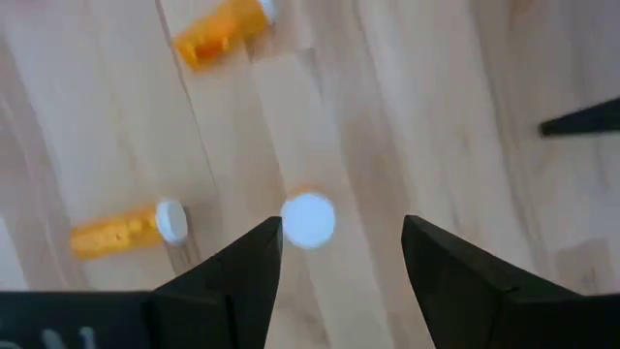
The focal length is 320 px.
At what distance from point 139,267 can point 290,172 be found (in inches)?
4.60

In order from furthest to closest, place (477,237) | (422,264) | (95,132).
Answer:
(477,237)
(95,132)
(422,264)

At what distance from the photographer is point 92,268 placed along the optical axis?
0.202 m

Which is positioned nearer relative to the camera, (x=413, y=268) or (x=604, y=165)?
(x=413, y=268)

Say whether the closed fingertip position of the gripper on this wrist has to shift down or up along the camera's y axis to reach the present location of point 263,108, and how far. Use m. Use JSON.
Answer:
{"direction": "up", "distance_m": 0.063}

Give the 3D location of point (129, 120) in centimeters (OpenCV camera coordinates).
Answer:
(-11.7, -3.6, 19.8)

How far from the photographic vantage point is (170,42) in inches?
7.72

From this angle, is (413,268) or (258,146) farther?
(258,146)

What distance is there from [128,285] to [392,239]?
0.179 metres

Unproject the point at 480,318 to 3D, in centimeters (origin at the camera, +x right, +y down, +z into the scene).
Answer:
(3.4, 2.9, 6.4)

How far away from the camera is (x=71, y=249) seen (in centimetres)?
20.0

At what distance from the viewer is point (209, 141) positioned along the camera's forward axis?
20.2 cm

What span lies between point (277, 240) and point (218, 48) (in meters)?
0.149

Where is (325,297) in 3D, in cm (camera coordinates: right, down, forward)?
(0.8, 8.2, 21.4)

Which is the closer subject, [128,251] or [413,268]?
[413,268]

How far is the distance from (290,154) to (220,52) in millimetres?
78

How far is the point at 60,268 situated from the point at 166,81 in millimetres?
139

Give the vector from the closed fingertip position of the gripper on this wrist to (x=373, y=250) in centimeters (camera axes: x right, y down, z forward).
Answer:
(3.0, 3.2, 10.5)

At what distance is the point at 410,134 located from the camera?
0.210 meters

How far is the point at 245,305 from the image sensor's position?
0.227 ft

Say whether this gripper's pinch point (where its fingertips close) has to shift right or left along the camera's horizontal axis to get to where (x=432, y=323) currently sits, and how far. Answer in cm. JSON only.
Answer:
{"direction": "right", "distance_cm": 2.2}

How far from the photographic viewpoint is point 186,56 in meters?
0.192

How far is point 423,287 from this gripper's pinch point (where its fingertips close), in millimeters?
32

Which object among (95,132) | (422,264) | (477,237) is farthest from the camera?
(477,237)

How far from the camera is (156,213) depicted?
0.182 m

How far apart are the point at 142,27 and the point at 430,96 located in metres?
0.190

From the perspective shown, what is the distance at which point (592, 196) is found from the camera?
22.1 centimetres
